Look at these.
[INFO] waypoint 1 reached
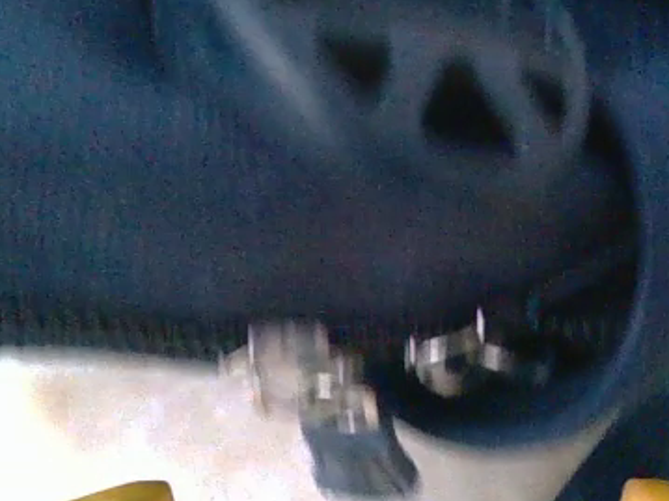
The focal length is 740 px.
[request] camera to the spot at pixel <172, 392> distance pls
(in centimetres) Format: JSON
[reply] {"estimate_cm": 25.6}
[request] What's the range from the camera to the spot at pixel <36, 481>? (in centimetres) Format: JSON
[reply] {"estimate_cm": 24.8}
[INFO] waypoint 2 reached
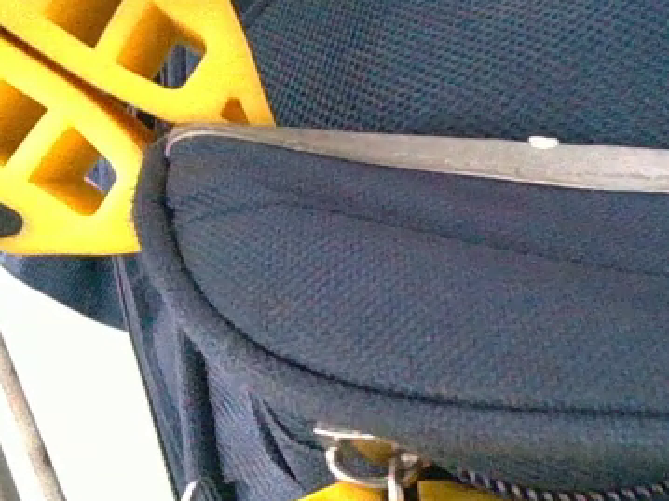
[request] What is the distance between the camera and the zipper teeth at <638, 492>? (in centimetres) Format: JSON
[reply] {"estimate_cm": 7.5}
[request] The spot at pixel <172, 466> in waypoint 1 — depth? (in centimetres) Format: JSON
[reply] {"estimate_cm": 24.1}
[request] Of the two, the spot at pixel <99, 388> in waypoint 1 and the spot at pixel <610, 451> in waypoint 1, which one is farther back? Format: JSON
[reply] {"estimate": "spot at pixel <99, 388> in waypoint 1"}
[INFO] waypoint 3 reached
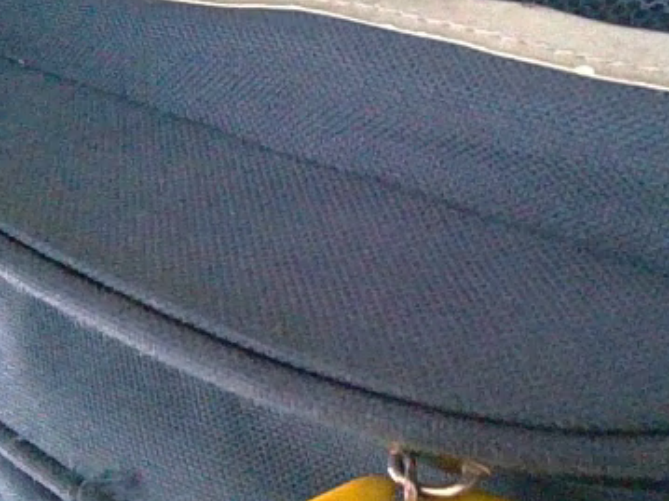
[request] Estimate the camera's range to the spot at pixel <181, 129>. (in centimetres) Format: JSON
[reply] {"estimate_cm": 12.5}
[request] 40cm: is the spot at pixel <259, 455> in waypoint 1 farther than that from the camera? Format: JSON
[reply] {"estimate": false}
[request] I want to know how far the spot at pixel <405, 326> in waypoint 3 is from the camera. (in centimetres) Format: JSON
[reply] {"estimate_cm": 9.3}
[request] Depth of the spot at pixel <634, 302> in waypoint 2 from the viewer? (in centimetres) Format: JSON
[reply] {"estimate_cm": 8.2}
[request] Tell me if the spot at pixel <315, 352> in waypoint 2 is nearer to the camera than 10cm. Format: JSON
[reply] {"estimate": true}
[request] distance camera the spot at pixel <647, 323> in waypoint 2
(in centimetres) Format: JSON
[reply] {"estimate_cm": 8.0}
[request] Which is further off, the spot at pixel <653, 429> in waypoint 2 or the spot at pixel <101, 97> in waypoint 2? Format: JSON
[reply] {"estimate": "spot at pixel <101, 97> in waypoint 2"}
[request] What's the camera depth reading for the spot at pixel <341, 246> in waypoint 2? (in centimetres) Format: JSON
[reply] {"estimate_cm": 9.3}
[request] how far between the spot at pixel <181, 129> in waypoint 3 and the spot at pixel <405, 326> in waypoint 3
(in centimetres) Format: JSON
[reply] {"estimate_cm": 5.6}
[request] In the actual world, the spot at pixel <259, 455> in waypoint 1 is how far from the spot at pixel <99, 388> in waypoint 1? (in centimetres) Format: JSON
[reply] {"estimate_cm": 6.6}
